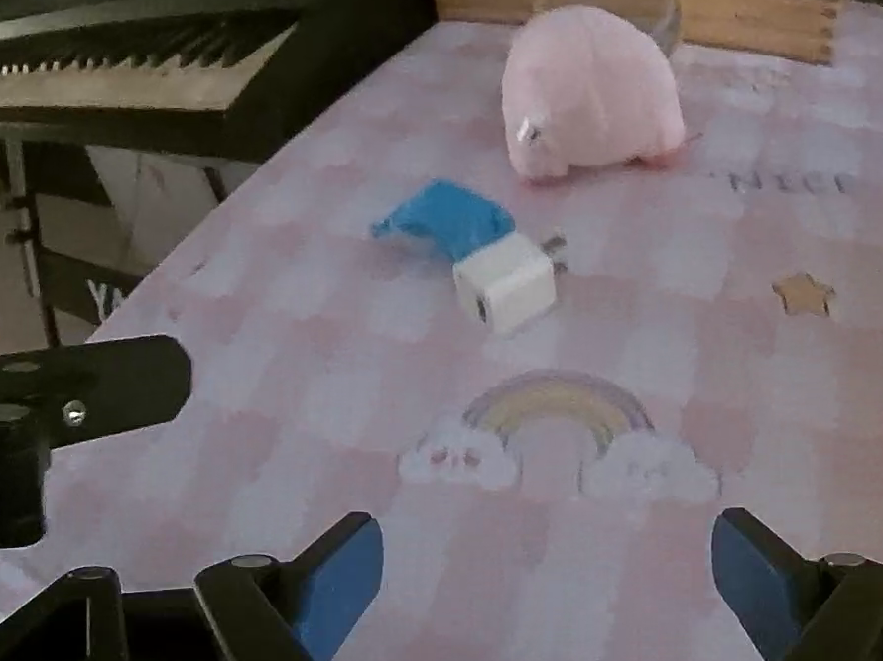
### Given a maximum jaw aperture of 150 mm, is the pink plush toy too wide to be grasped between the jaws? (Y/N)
N

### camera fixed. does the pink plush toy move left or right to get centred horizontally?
left

